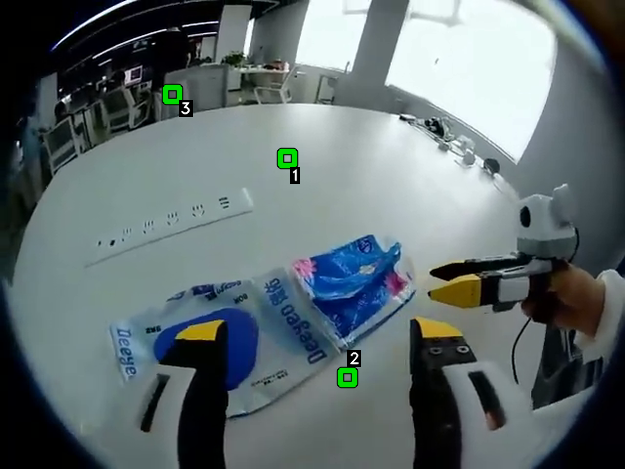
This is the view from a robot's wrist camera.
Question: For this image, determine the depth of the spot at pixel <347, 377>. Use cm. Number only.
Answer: 16.1

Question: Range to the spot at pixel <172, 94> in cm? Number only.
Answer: 80.8

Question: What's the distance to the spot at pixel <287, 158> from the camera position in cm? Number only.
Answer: 40.4

